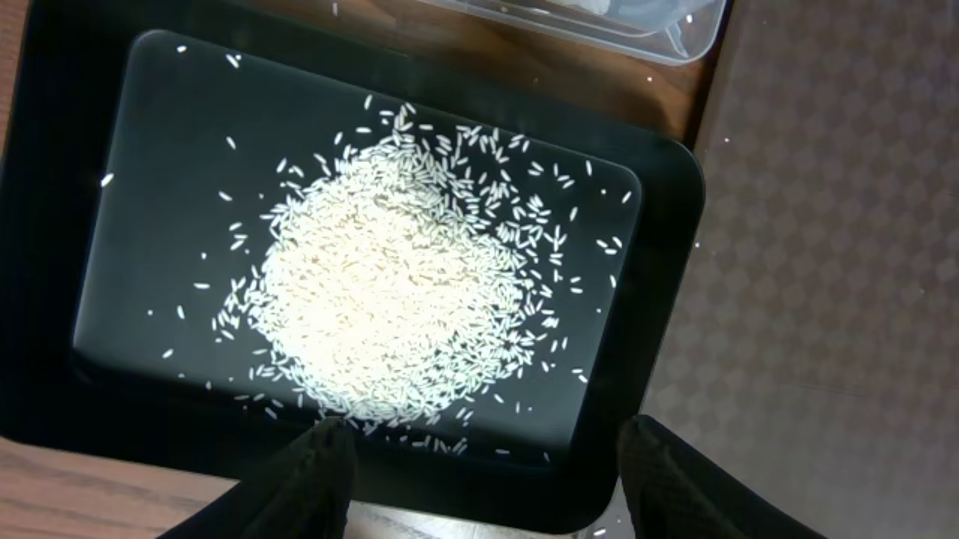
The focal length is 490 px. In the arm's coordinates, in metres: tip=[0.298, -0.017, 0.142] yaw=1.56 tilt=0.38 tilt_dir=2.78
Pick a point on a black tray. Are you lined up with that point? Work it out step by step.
Black tray: at (75, 410)
Spot straight below the gripper: (439, 308)
Gap right in the image ≈ -0.161 m
Gap up in the image ≈ -0.042 m
Image right, in the arm's axes = (cos(yaw), sin(yaw)) = (cos(1.56), sin(1.56)) = (0.011, 1.000)
Image up, in the arm's axes = (-sin(yaw), cos(yaw)) = (-1.000, 0.011)
Move = gap right × image right + gap up × image up = -0.161 × (0.011, 1.000) + (-0.042) × (-1.000, 0.011) = (0.040, -0.161) m
New position = tip + move = (0.298, -0.017) + (0.040, -0.161) = (0.338, -0.178) m
Length of the move = √(0.040² + (-0.161)²) = 0.166 m
Lined up (within 0.02 m)? 0.166 ≥ 0.02, so no
